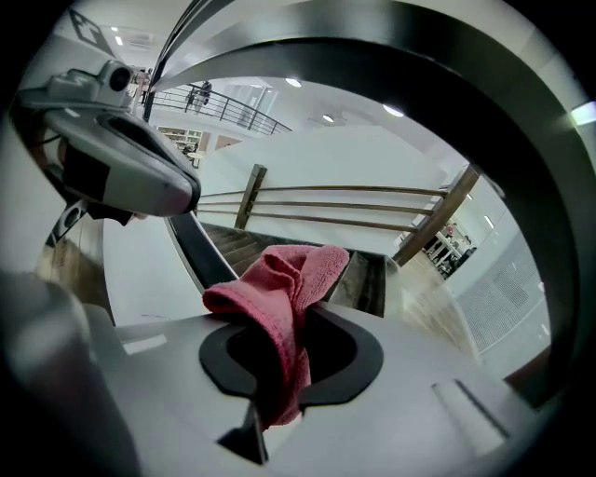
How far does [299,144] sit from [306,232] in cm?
105.7

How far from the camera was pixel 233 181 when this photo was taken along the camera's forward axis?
2224 millimetres

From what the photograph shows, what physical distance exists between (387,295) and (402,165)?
1131 millimetres

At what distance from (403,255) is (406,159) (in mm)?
889

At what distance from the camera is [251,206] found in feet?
7.05

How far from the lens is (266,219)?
6.757 feet

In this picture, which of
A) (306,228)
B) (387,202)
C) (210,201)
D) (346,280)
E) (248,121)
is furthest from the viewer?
(248,121)

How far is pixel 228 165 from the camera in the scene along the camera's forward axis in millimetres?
2209

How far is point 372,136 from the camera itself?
109.7 centimetres

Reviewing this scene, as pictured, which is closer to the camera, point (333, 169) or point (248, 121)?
point (333, 169)

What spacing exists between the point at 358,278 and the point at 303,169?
4.223 feet

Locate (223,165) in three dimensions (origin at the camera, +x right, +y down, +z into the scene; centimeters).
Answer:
(-135.3, -123.0, 227.6)

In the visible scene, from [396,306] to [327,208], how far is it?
1.16 m

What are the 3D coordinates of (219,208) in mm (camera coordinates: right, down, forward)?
(-1570, -481, 2593)

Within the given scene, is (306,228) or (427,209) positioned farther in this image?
(306,228)

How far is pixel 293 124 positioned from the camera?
6032 mm

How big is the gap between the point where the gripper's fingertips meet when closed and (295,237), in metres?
1.73

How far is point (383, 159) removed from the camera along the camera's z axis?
1096mm

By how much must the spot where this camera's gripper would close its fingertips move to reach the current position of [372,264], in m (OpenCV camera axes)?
(0.729, 0.257, 1.146)

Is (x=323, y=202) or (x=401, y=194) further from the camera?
(x=323, y=202)

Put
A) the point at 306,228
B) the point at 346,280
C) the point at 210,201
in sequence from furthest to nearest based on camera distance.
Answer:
the point at 210,201 → the point at 306,228 → the point at 346,280

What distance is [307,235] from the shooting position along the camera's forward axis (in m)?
1.73

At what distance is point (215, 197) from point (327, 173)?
2301 mm

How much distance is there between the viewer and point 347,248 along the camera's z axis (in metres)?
1.48

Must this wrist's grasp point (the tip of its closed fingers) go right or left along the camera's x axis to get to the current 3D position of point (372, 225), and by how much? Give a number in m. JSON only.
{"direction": "right", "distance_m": 0.766}

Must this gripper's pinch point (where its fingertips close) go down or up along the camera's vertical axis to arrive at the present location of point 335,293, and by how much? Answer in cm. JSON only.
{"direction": "down", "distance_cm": 30.3}

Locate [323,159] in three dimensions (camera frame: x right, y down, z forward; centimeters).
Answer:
(28.0, -77.8, 140.1)
